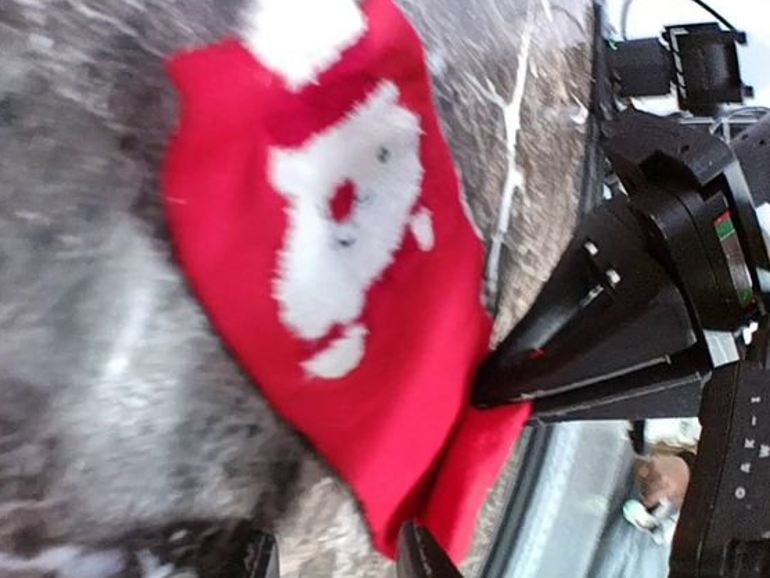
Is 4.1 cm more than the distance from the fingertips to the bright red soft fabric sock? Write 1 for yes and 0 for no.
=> 0
